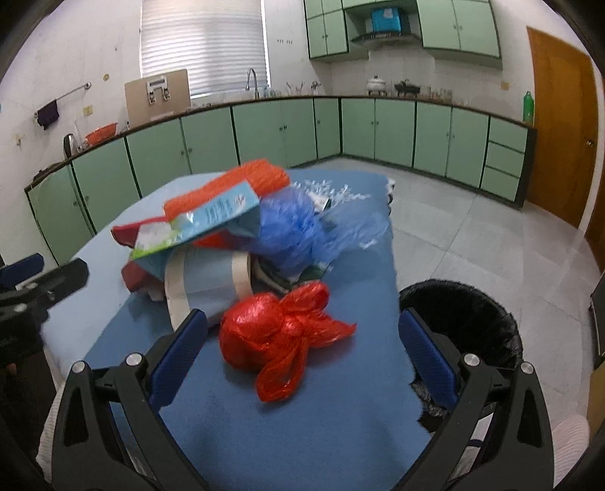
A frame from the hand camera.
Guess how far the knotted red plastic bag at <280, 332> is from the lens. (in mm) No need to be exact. In this image, the depth of the knotted red plastic bag at <280, 332> is roughly 144mm.
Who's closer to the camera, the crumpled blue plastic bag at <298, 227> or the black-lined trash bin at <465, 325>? In this photo, of the crumpled blue plastic bag at <298, 227> and the black-lined trash bin at <465, 325>, the one closer to the camera is the crumpled blue plastic bag.
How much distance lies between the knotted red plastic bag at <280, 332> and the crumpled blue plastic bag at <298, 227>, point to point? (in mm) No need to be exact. distance from the knotted red plastic bag at <280, 332> to the crumpled blue plastic bag at <298, 227> is roughly 98mm
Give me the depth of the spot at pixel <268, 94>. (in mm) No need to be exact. The z-distance from the camera to the spot at pixel <268, 94> is 2178mm.
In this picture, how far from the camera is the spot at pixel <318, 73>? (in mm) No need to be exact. The camera sees the spot at pixel <318, 73> at a depth of 2451mm.
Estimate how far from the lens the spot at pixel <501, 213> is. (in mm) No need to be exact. Seen from the camera, the spot at pixel <501, 213> lies at a depth of 1325mm.
